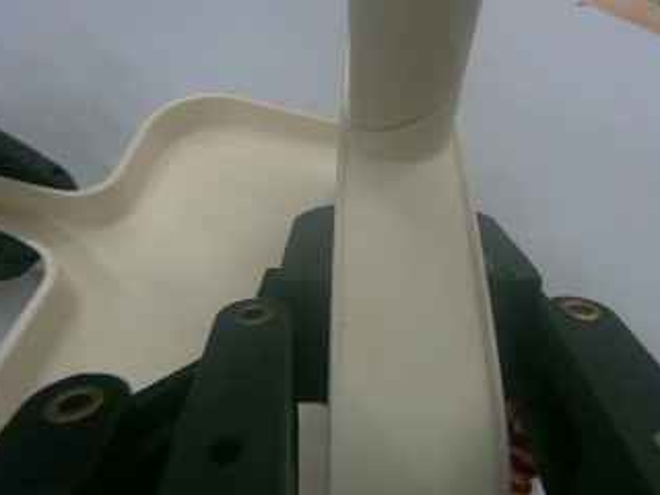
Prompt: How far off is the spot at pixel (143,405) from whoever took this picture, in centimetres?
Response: It's about 6.6 centimetres away.

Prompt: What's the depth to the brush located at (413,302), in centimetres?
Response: Looks like 7.4 centimetres.

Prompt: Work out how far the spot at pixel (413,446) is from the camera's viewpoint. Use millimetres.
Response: Estimated at 62 millimetres.

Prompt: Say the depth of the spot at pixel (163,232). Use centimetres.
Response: I'd estimate 19.7 centimetres.

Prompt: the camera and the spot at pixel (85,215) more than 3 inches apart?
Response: Yes.

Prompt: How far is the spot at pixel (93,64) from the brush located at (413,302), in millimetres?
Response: Around 269 millimetres, point to point.

